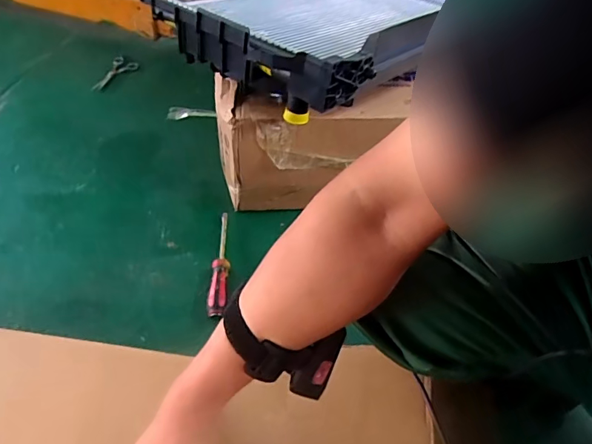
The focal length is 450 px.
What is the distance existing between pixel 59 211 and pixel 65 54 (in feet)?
1.702

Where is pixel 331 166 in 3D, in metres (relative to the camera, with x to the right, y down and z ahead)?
(0.062, -0.099, 0.786)

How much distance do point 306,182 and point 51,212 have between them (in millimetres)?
450

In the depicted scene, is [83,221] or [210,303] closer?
[210,303]

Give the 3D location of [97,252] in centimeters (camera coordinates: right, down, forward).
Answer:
(-32.8, 5.1, 75.3)

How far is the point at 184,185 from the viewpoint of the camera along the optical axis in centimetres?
86.0

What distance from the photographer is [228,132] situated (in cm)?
73.4

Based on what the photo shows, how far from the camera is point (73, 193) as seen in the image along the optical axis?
83.1 cm

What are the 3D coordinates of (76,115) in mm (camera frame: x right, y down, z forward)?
(-468, -228, 970)

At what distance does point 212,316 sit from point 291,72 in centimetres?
37.7

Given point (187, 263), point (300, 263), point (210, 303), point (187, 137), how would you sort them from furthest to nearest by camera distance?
point (187, 137), point (187, 263), point (210, 303), point (300, 263)

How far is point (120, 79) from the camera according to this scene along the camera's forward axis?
1091 mm

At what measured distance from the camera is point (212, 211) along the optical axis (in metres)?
0.843

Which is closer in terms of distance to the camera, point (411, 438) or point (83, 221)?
point (411, 438)

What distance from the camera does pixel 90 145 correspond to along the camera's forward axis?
961 mm

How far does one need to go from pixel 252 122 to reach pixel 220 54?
0.116 metres

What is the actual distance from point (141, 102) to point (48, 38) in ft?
1.063

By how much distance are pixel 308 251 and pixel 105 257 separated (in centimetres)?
53.3

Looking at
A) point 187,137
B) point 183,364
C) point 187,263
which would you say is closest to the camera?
point 183,364

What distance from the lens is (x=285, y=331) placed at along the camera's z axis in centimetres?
34.2

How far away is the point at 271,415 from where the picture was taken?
1.570ft

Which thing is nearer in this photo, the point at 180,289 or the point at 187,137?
the point at 180,289

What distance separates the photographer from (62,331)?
668 millimetres
